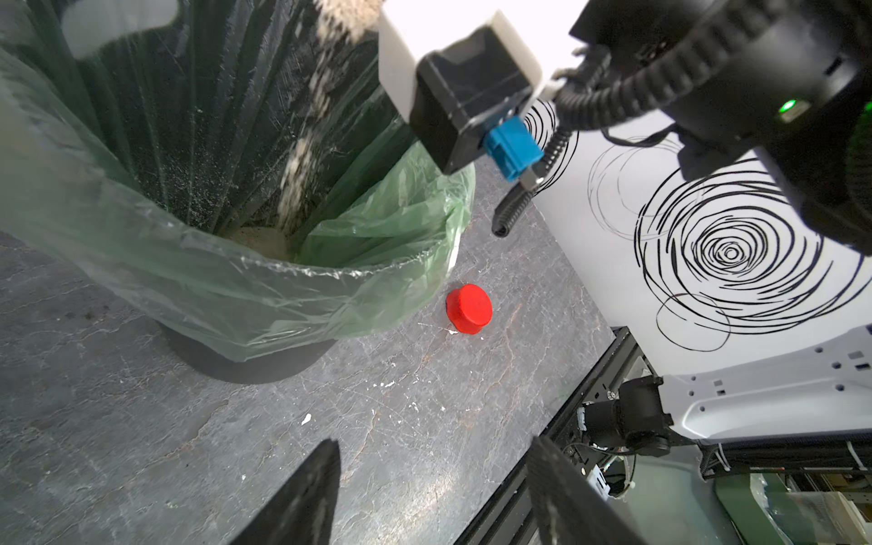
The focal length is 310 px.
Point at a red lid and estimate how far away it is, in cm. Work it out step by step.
Location: (468, 303)
Opposite edges: (449, 319), (489, 299)
Size in pixels = sqrt((489 - 449)**2 + (319 - 299)**2) = 45 px
Real size ~ 7.2 cm
Distance = focal length * real size / size in pixels = 310 * 7.2 / 45 = 49.6 cm
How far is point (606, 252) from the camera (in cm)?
71.0
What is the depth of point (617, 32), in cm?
12.5
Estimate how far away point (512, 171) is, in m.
0.10
